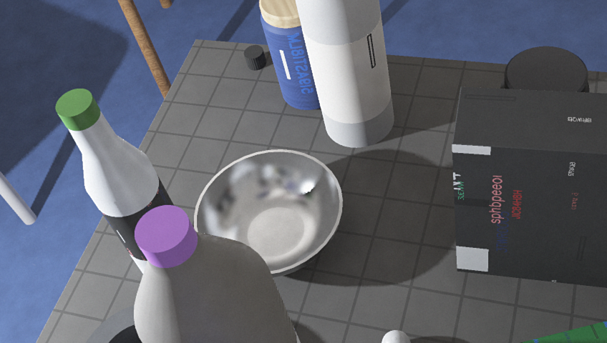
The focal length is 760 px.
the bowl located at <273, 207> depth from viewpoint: 0.78 meters
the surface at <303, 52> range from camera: 0.79 meters
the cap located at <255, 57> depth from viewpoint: 0.90 meters
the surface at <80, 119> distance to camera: 0.59 meters
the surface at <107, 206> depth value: 0.66 meters
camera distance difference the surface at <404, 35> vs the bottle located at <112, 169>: 1.14 meters
